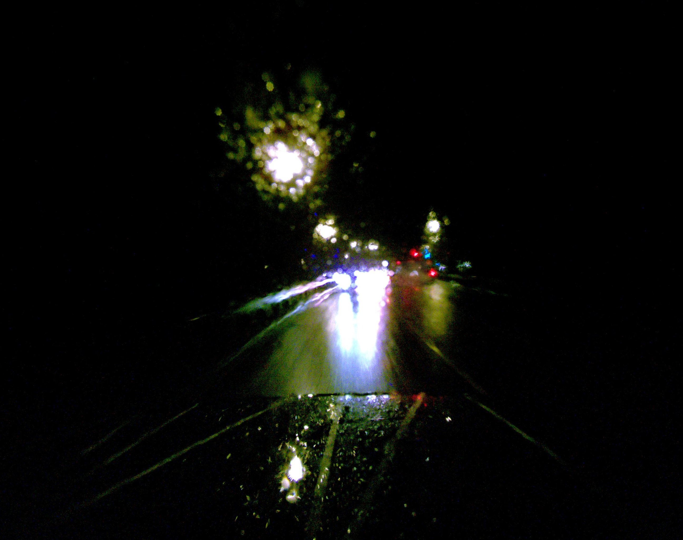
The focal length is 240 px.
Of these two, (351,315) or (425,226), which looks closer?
(351,315)

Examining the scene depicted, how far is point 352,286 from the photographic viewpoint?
1721 cm

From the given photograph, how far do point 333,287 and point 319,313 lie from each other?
1113cm

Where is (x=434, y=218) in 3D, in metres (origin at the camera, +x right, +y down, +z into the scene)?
(21.22, -12.46, 55.78)

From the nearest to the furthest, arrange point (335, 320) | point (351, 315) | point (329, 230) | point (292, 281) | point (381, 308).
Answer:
point (335, 320) → point (351, 315) → point (381, 308) → point (292, 281) → point (329, 230)

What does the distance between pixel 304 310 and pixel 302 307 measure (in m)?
0.37

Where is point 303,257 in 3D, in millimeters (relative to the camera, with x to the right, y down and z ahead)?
(-4776, -1843, 29155)

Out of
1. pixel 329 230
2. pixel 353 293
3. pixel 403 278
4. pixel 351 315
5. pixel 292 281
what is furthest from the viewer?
pixel 329 230

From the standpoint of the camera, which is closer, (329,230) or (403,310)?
(403,310)

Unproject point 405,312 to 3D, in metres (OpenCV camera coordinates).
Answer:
(2.30, 1.47, 8.79)

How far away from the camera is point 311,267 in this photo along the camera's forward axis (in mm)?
31739

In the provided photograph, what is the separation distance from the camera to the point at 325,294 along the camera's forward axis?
16158 millimetres

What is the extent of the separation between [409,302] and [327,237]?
1241 inches

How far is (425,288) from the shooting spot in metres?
22.7

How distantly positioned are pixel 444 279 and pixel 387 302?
59.0 feet

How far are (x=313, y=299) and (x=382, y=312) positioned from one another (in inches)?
199

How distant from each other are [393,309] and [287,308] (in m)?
4.41

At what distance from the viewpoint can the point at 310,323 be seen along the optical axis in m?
7.79

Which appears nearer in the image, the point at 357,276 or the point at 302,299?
the point at 302,299

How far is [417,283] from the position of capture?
2304 cm

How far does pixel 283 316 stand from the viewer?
8.51 meters

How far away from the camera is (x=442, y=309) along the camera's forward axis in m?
9.23

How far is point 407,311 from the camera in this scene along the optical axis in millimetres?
9150
